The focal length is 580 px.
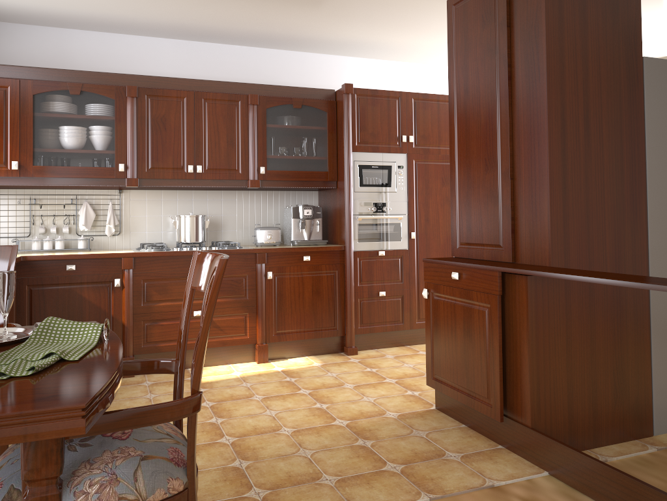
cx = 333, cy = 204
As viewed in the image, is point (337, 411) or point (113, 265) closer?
point (337, 411)

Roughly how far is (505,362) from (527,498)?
584mm

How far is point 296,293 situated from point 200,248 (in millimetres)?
765

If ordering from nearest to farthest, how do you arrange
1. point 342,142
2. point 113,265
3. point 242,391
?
point 242,391
point 113,265
point 342,142

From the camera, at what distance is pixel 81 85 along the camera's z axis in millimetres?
3841

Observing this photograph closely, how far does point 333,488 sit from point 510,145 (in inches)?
64.9

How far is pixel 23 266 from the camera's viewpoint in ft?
11.8

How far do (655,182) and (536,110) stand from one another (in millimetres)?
706

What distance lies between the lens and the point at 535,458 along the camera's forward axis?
2.34m

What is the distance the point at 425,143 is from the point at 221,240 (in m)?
1.82

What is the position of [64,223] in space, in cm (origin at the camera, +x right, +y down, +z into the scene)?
(-196, 14, 419)

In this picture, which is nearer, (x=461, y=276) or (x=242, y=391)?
(x=461, y=276)

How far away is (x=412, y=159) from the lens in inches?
182

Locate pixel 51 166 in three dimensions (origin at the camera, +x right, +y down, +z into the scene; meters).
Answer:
(-1.85, -0.25, 3.76)

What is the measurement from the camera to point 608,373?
2.55m

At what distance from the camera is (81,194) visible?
425cm

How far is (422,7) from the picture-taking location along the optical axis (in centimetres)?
392

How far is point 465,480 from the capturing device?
2217 mm

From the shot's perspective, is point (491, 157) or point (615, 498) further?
point (491, 157)

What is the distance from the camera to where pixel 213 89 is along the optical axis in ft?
13.7

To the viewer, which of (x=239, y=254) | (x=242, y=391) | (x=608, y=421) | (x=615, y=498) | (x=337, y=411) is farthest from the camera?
(x=239, y=254)

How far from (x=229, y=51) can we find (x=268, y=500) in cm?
354

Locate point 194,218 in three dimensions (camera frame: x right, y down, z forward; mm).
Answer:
(-1005, 100, 4160)
